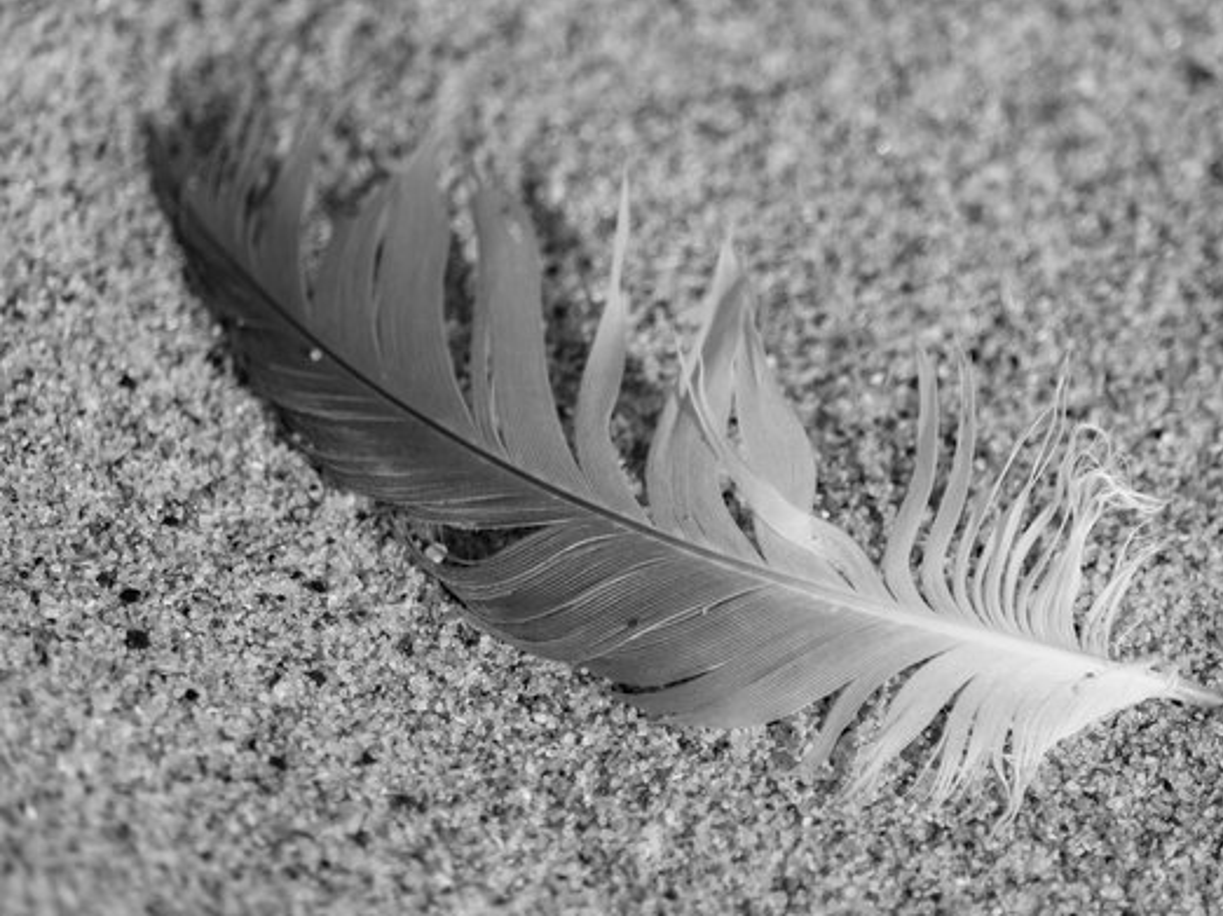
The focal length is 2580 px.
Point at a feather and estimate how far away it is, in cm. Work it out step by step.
Pixel: (685, 532)
Edge pixels: (160, 195), (1219, 701)
Apparent size = √((1219 - 160)² + (701 - 195)²) = 1174 px
Real size ≈ 9.8 cm
Distance from the camera = focal length × real size / apparent size = 2580 × 9.8 / 1174 = 21.5 cm
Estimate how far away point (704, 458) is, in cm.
21.6
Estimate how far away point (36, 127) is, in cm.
23.9
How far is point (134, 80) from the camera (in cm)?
24.5
